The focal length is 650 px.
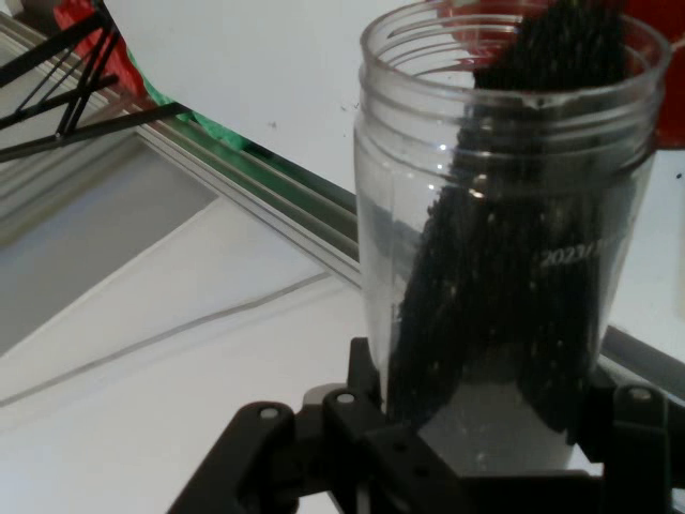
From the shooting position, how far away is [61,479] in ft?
2.215

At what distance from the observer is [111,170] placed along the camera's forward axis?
1093mm

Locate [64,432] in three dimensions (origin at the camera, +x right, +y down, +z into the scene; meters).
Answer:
(-0.306, 0.193, 0.720)

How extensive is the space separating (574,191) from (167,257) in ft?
2.685

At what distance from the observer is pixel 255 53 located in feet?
1.696

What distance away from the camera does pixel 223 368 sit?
72.1 cm

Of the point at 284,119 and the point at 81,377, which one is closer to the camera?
the point at 284,119

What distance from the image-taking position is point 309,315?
29.09 inches

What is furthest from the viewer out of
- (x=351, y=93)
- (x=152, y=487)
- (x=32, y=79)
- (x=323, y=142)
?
(x=32, y=79)

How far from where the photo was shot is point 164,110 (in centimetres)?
80.3

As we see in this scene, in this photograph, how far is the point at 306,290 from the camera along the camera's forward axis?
2.515 feet

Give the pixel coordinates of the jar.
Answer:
(503, 257)

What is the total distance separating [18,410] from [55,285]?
0.207m

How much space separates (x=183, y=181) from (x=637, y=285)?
0.794 metres

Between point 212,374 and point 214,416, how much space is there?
2.22 inches

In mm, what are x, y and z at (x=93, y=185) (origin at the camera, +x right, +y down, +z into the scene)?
(-412, -118, 1077)

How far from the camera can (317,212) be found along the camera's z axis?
0.746m

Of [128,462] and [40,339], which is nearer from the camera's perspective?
[128,462]
